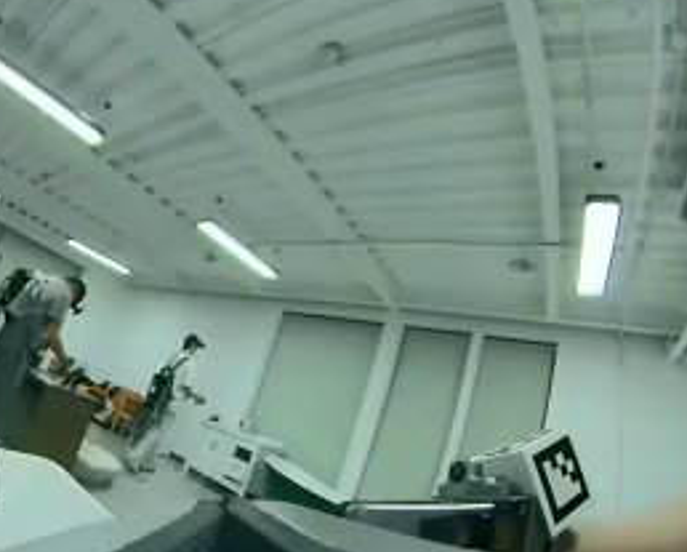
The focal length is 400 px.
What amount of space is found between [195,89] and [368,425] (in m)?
3.771

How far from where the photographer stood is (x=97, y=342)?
17.526 feet

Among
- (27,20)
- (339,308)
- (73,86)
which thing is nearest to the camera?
(27,20)

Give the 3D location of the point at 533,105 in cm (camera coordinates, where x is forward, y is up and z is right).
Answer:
(196.1, 82.0, 96.3)

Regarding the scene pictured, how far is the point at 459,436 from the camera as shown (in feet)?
13.516

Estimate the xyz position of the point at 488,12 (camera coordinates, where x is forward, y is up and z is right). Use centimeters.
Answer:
(169.6, 115.2, 70.4)

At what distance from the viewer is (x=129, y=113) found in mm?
2794

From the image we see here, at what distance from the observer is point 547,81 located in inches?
71.50

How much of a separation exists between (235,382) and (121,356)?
6.224ft

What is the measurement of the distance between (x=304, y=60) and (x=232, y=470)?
4160mm

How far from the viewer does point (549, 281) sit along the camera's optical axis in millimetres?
3436

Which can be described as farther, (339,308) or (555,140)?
(339,308)

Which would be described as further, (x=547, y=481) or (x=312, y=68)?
(x=312, y=68)

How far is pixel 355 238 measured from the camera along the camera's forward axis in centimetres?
384.7

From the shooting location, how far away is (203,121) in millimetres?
2780

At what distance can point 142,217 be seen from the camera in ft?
14.965

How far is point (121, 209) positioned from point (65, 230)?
124.1 cm

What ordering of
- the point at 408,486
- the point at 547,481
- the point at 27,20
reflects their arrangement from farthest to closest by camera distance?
the point at 408,486, the point at 27,20, the point at 547,481

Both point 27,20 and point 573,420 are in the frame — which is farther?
point 573,420

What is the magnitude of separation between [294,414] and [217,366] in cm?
127.5

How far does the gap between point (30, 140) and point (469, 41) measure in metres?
4.114

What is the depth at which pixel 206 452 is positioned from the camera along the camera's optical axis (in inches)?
175.05

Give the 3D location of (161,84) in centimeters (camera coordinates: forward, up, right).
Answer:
(244.9, 136.6, -117.8)
